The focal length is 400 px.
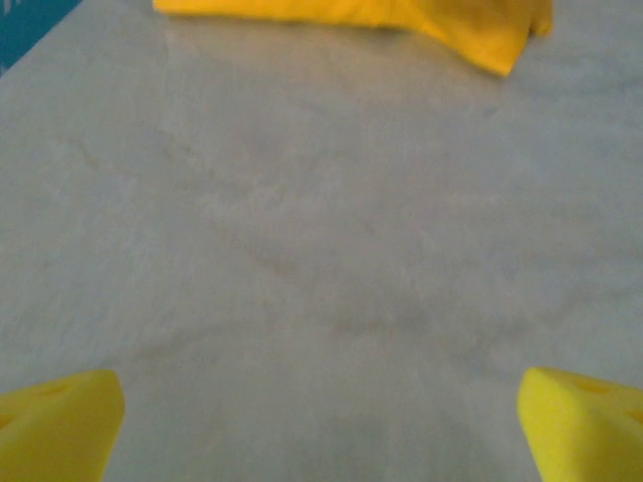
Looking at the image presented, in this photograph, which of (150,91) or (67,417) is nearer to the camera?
(67,417)

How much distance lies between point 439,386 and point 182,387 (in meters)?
0.09

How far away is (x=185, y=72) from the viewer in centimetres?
21.1

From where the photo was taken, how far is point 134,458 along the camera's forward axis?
126 millimetres

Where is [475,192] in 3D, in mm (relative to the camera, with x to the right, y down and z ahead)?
(68, -21, 167)

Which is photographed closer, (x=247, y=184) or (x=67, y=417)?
(x=67, y=417)

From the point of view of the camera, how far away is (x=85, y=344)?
144mm

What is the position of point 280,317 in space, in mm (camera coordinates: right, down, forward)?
(-13, 28, 146)

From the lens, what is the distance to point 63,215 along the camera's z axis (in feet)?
0.56

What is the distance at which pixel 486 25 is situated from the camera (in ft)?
0.62

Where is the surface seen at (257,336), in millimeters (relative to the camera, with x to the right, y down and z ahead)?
(-21, 34, 143)

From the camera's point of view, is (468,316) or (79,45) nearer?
(468,316)

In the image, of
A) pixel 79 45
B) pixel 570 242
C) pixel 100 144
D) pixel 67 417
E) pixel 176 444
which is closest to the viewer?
pixel 67 417

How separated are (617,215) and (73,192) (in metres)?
0.23

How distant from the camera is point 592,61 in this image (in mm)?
201

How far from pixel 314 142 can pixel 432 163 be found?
54 millimetres

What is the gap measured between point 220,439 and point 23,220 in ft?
0.43

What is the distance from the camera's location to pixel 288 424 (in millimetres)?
129

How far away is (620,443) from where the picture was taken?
0.06 meters

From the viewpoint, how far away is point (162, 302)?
0.494 ft

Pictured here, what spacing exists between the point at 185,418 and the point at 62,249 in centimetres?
9.0

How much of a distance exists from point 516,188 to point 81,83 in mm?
226

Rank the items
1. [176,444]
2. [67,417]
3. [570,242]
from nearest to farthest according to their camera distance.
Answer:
[67,417] < [176,444] < [570,242]
